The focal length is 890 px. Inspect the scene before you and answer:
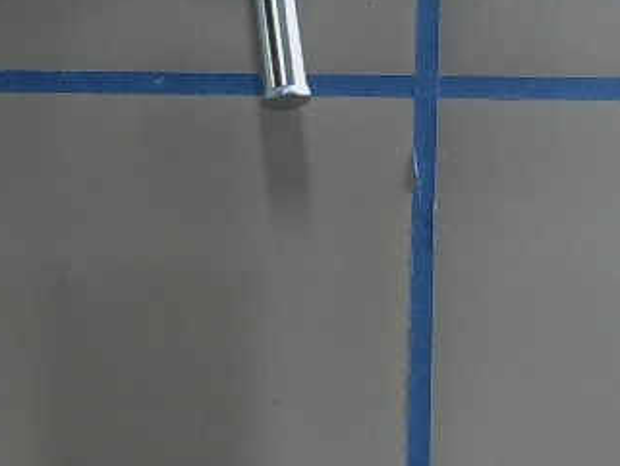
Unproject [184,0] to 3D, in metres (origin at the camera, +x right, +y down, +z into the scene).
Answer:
(-0.056, -0.103, 0.395)

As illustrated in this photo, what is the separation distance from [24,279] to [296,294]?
0.394ft

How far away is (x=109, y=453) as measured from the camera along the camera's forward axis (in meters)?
0.386

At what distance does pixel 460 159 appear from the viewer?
15.29 inches

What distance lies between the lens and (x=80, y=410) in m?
0.387

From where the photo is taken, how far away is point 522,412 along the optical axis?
1.253 ft

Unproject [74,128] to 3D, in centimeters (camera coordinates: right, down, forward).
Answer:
(-10.5, -4.6, 39.4)

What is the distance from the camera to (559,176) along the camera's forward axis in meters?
0.387

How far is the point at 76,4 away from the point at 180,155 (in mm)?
83

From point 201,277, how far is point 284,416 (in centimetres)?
7.0

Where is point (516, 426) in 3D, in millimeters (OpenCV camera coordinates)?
(87, 82, 382)

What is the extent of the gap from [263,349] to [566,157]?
0.507 feet

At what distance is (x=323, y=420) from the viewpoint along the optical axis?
1.260 ft

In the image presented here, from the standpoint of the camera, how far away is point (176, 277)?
389 millimetres

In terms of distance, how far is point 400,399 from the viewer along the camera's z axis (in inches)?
15.11

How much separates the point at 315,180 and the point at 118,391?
12.5cm

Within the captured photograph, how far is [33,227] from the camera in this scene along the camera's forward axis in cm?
39.2

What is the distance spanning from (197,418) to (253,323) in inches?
1.86
